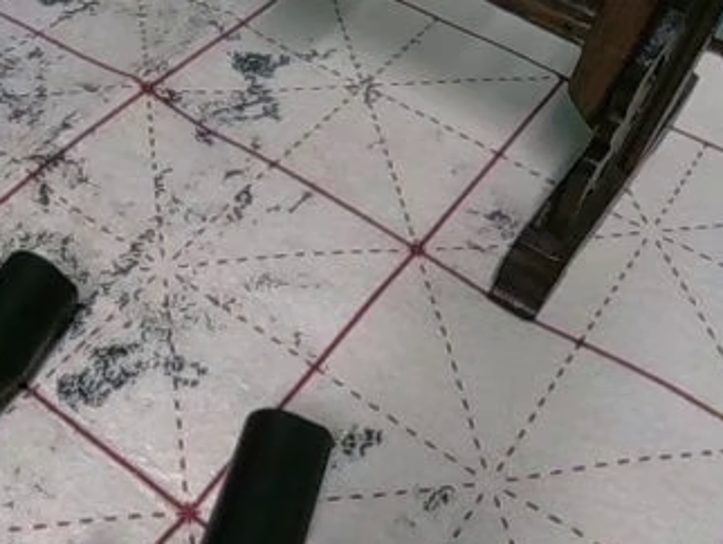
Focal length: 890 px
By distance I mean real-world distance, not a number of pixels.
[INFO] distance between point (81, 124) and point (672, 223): 18 centimetres.
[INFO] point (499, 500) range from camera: 21 centimetres.
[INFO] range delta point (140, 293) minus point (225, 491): 4 centimetres.
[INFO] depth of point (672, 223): 27 centimetres.
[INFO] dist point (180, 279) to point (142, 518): 7 centimetres.
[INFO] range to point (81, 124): 26 centimetres.
